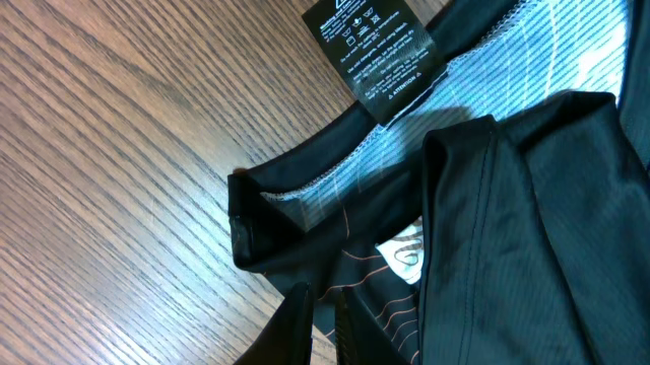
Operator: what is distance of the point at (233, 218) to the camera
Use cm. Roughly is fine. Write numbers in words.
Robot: Fourteen centimetres.
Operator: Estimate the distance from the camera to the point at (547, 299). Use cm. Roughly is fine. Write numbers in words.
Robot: Fourteen centimetres.
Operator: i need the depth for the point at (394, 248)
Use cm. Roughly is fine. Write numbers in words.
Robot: Fourteen centimetres.
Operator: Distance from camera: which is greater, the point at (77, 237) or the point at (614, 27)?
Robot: The point at (77, 237).
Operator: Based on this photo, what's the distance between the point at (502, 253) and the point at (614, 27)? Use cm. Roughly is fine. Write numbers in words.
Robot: Nine centimetres.
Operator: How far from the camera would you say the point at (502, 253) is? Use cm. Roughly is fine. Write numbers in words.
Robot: Thirteen centimetres.
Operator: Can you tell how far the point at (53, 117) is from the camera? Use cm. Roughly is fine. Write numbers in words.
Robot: Fourteen centimetres.
